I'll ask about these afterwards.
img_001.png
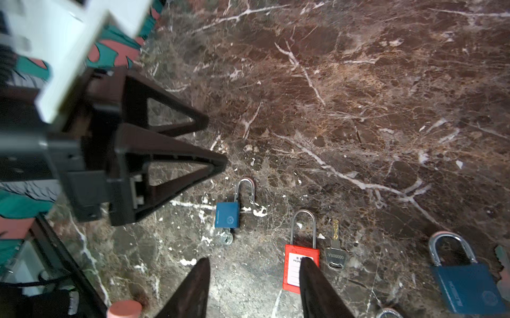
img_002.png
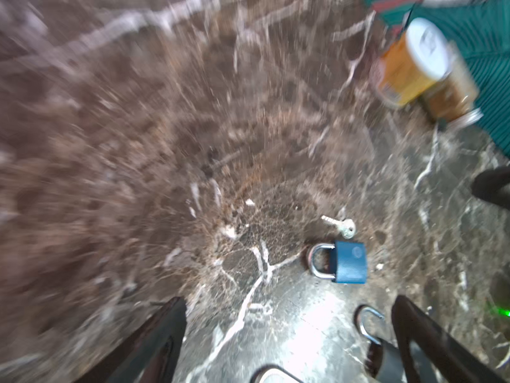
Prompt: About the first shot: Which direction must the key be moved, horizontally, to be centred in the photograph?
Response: left

